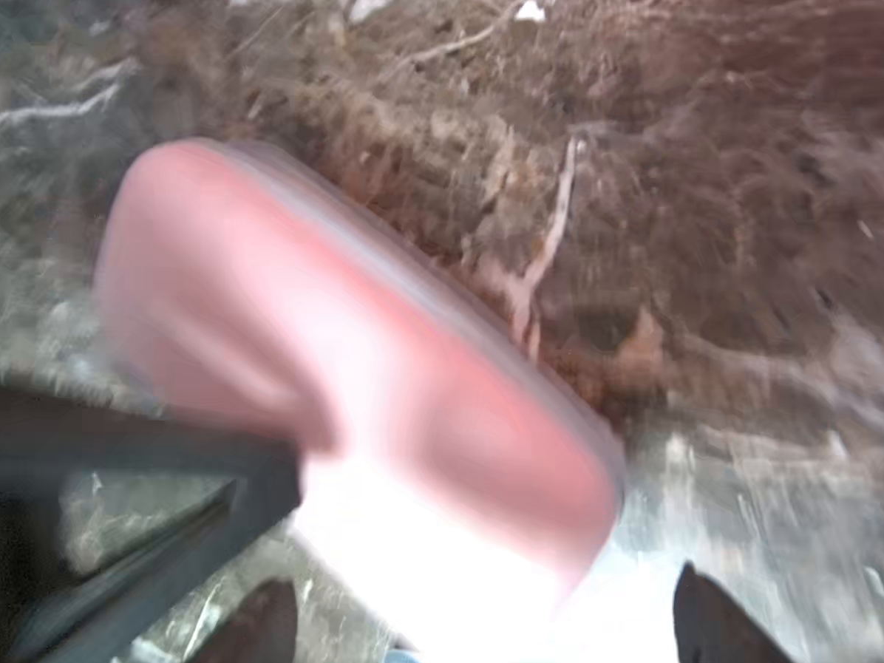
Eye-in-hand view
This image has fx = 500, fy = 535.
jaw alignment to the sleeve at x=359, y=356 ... 1.2 in to the left; 0.9 in up.
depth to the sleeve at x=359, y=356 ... 5.1 in.
